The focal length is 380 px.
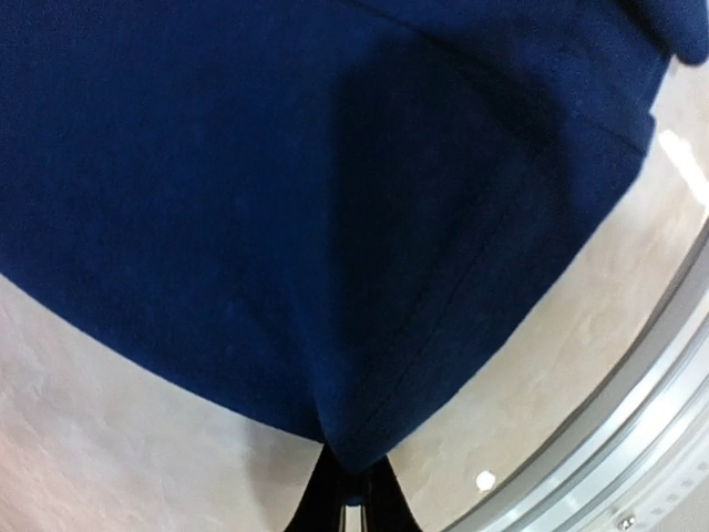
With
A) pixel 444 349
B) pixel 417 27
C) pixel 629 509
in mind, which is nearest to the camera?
pixel 417 27

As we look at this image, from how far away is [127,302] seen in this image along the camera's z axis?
3.20 inches

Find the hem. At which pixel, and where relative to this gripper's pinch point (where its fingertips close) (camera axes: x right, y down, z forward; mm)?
[352,459], offset (0, -7, -14)

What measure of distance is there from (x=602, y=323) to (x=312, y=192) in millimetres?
80

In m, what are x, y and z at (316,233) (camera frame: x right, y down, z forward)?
(-0.007, -0.005, 0.076)

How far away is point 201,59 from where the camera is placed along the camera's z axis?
66 mm

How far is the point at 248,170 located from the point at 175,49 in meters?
0.032

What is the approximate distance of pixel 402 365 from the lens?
8.4 cm

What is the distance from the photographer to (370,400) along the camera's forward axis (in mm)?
86

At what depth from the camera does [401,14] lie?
0.063 m

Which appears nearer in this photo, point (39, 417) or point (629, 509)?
point (39, 417)

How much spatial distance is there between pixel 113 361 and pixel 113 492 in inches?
2.80

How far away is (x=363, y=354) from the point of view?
3.28 inches

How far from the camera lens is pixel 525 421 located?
0.306 ft

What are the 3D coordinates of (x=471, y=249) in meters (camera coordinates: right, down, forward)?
(0.025, -0.002, 0.077)

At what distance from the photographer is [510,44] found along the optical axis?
64 millimetres

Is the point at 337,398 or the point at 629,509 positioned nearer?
the point at 337,398

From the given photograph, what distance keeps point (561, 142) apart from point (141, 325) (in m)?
0.107
